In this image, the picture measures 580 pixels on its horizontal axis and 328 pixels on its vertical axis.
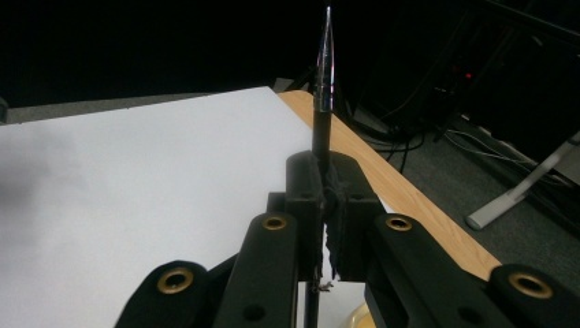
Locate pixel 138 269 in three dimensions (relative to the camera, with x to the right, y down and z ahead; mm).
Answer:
(-143, 101, 280)

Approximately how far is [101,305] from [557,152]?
163.8 cm

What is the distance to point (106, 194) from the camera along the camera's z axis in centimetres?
33.1

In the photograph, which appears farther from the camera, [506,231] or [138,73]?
[506,231]

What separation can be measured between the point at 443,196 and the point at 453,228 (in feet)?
3.714

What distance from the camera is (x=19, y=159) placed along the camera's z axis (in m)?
0.342

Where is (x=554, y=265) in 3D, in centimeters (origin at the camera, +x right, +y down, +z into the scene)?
(112.0, 43.3, 124.8)

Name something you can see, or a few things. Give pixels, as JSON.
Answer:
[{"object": "pen", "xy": [323, 88]}]

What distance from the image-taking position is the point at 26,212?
298 millimetres

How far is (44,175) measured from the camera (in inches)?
13.12

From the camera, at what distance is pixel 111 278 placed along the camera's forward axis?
0.883 feet

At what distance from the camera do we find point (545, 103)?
159.9cm

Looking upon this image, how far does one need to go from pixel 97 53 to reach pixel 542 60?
203.3cm

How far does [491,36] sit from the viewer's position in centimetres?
155.7

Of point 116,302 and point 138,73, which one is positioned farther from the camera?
point 138,73

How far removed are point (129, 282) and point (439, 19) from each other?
1393mm

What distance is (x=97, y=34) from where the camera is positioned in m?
0.875

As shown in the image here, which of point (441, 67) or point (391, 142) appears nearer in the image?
point (441, 67)
